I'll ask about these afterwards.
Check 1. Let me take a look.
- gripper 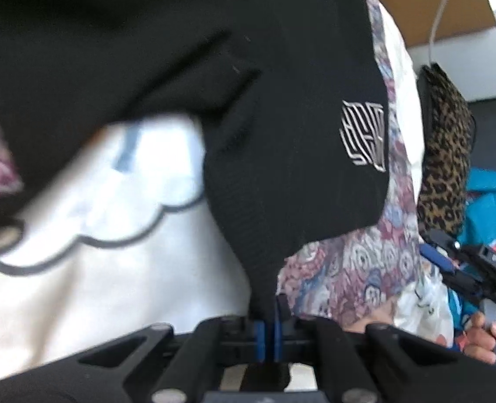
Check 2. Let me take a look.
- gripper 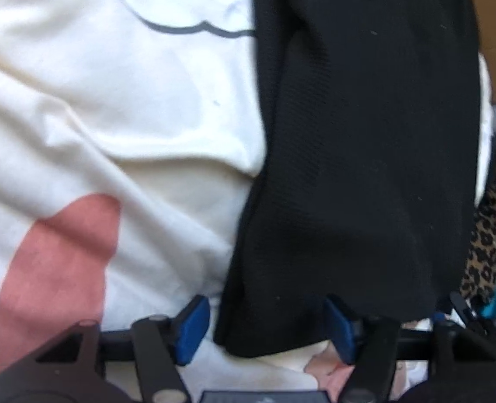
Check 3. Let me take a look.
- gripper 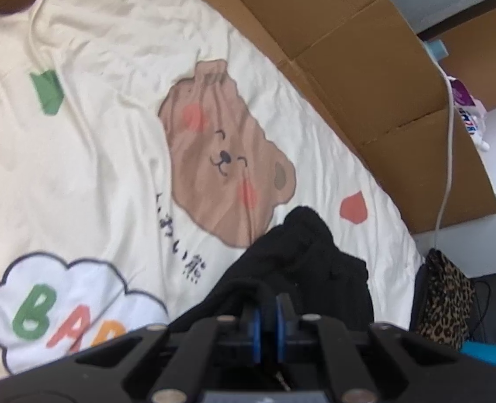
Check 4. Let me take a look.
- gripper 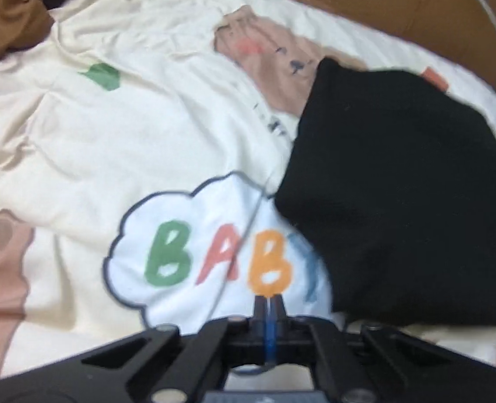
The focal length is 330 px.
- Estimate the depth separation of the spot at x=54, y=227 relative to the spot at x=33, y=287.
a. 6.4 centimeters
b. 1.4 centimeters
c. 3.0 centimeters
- c.
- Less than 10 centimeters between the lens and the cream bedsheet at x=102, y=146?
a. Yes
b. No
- b.
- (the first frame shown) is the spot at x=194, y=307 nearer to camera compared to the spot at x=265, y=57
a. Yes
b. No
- a.
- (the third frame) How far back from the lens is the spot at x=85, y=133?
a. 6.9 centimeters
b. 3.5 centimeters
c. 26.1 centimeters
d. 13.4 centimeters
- c.
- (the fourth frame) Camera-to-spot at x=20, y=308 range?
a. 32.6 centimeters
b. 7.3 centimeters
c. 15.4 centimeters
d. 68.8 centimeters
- c.
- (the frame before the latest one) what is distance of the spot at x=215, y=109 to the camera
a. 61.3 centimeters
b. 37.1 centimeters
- b.
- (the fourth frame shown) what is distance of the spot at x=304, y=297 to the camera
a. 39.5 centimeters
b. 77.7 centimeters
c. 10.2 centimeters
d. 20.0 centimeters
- d.
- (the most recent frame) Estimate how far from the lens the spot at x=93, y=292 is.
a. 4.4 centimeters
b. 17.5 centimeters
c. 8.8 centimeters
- b.
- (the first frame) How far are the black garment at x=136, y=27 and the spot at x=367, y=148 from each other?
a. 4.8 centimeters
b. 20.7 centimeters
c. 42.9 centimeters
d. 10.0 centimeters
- b.
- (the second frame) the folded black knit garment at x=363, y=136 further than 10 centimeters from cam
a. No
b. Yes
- b.
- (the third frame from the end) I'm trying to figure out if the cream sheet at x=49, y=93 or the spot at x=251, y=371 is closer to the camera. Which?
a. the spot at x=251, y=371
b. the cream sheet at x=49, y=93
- b.
